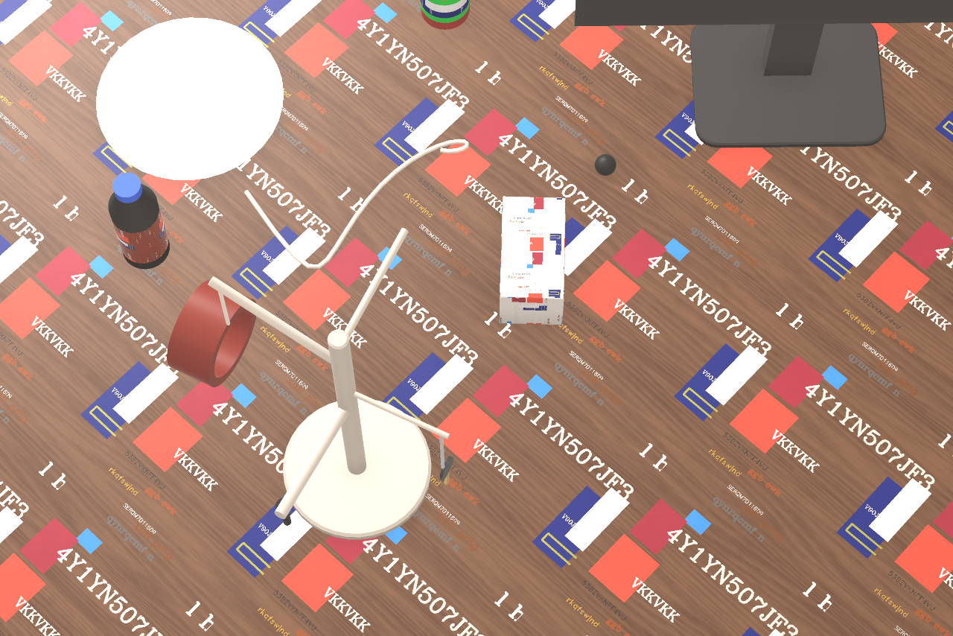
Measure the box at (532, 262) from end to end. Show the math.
Actual size ≈ 13.9 cm
Opposite edges: (531, 323), (534, 197)
Apparent size = √((534 - 531)² + (323 - 197)²) = 126 px
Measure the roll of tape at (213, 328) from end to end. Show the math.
Actual size ≈ 8.7 cm
Opposite edges: (190, 376), (228, 299)
Apparent size = √((228 - 190)² + (376 - 299)²) = 86 px
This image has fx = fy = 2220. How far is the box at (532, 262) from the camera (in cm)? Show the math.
Distance = focal length · actual size / apparent size = 2220 · 13.9 / 126 = 244.9 cm
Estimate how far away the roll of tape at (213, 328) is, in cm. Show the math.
Distance = focal length · actual size / apparent size = 2220 · 8.7 / 86 = 224.6 cm
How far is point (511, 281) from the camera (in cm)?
240.6
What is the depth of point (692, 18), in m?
2.448
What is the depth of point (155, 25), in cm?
260.5
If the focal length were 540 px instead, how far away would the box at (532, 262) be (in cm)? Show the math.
Distance = focal length · actual size / apparent size = 540 · 13.9 / 126 = 59.6 cm
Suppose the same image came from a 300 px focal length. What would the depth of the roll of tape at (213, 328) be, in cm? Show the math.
Distance = focal length · actual size / apparent size = 300 · 8.7 / 86 = 30.3 cm
